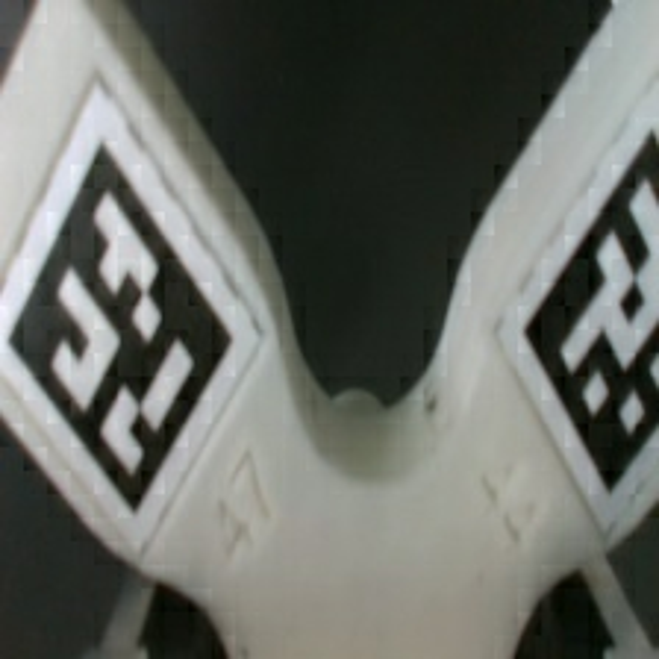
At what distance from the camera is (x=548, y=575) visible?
0.225 feet

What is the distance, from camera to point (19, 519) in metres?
0.164

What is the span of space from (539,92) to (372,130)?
2.08 inches

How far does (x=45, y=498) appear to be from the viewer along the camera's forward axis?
163 mm

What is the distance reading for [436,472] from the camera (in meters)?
0.065

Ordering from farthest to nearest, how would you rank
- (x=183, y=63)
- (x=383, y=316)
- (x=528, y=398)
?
(x=383, y=316)
(x=183, y=63)
(x=528, y=398)

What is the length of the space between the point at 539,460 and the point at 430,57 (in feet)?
0.313

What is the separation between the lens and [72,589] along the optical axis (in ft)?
0.563

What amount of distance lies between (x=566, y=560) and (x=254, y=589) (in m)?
0.045

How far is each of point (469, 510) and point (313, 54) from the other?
0.098 meters

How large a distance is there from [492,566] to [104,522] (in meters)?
0.055

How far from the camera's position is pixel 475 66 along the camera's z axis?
5.62 inches

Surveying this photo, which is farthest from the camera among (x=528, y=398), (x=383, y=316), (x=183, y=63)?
(x=383, y=316)

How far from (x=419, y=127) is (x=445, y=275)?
30mm

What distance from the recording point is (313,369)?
0.523 ft

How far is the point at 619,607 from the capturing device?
0.233 feet

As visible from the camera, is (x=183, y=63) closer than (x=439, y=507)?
No

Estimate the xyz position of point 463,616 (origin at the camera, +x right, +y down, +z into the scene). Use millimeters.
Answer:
(19, 25, 70)

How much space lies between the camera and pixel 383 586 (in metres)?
0.069

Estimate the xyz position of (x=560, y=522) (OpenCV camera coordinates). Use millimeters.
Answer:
(32, 16, 66)

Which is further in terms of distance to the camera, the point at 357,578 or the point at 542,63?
the point at 542,63

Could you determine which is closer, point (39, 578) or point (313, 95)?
point (313, 95)

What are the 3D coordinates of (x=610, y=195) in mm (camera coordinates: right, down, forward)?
(34, -9, 57)
